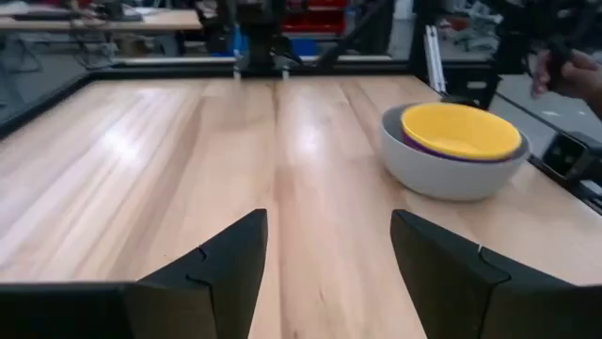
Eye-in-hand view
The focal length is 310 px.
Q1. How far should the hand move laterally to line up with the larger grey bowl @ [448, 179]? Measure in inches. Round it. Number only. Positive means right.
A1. +5

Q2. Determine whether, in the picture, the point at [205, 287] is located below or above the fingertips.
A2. Below.

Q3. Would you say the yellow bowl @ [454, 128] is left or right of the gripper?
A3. right

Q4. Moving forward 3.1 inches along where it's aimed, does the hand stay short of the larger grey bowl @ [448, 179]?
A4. Yes.

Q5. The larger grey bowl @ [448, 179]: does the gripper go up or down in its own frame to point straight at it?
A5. down

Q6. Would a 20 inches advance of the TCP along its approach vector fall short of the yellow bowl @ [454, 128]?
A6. No.

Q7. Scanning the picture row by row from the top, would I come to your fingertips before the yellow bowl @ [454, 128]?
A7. No.

